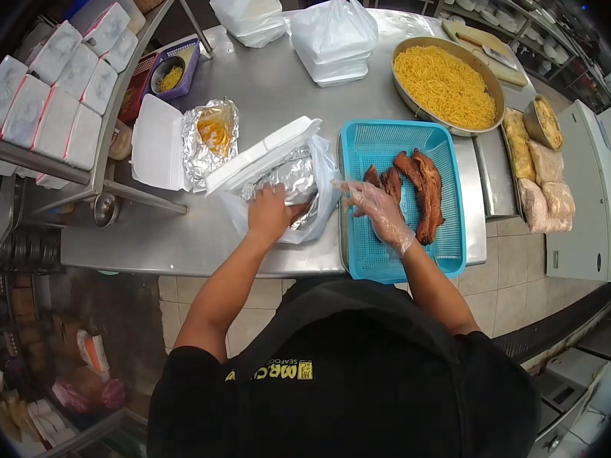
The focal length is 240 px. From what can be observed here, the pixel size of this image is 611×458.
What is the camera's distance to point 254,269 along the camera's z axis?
0.44m

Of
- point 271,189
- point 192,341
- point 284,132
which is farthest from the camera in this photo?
point 271,189

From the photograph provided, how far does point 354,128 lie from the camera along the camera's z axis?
0.55 m

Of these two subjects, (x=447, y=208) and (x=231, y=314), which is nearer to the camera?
(x=231, y=314)

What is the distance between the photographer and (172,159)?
626 millimetres

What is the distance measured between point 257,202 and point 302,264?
0.21 meters

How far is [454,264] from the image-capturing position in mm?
505

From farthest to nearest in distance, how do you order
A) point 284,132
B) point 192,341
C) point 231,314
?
point 284,132 > point 231,314 > point 192,341

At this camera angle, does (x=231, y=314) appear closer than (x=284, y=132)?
Yes

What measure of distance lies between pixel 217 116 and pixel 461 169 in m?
0.81

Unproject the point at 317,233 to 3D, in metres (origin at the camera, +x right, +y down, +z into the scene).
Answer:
(0.028, 0.010, 0.563)

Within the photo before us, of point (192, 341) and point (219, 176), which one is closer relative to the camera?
point (192, 341)

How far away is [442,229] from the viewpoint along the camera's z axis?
57.4cm

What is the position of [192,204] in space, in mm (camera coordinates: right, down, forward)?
(-346, -77, 659)

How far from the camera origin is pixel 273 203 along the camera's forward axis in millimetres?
523

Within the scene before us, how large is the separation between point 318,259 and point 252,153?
0.33m

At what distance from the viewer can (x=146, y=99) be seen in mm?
484

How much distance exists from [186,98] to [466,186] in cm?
105.2

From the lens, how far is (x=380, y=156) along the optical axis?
2.027ft

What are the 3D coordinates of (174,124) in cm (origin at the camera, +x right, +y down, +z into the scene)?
(-41.8, -33.9, 61.6)

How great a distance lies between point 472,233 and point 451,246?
0.15 metres

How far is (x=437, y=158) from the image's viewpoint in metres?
0.56

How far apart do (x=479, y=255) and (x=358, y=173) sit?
1.496 ft
